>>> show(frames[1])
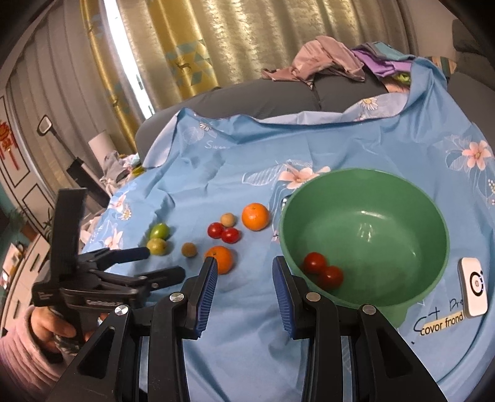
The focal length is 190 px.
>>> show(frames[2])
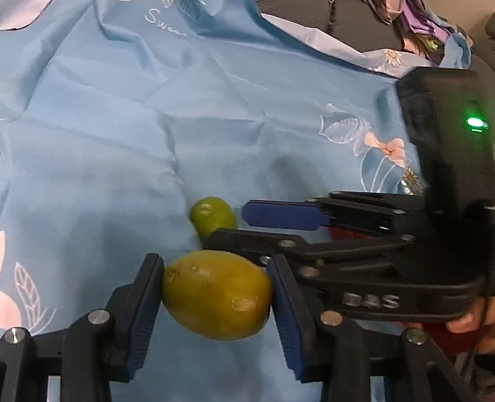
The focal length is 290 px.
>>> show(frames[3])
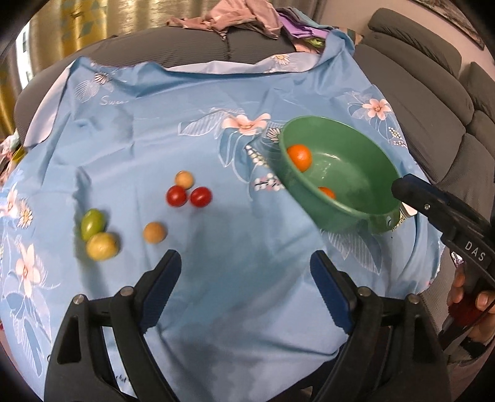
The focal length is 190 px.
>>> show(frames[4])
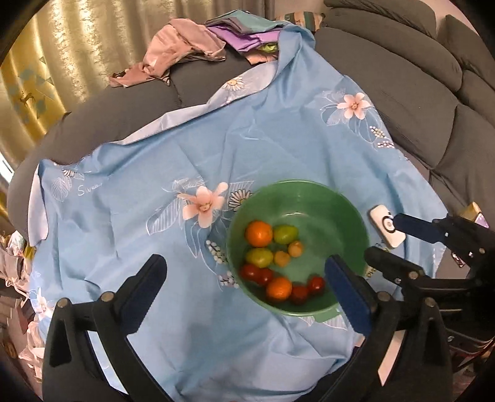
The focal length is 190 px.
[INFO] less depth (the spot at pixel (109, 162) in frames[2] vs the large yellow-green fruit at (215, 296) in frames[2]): the large yellow-green fruit at (215, 296) in frames[2]
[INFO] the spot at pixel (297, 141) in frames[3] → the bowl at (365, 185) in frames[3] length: 149 mm
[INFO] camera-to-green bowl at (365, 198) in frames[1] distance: 248 mm
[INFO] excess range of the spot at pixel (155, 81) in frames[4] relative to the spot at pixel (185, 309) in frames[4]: 169 mm
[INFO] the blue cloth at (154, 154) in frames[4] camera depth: 471 mm
